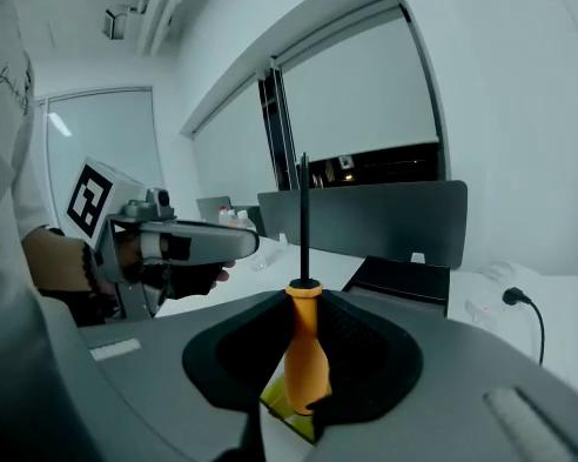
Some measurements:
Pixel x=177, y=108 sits 1524mm from the camera.
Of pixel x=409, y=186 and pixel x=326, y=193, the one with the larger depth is pixel x=326, y=193.
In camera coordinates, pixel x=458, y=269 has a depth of 361mm.
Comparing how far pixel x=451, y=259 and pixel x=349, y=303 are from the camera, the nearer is pixel x=349, y=303.
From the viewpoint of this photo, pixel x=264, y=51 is 644mm away.
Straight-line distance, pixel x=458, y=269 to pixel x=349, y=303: 513mm.
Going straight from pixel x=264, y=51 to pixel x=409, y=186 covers 972mm.
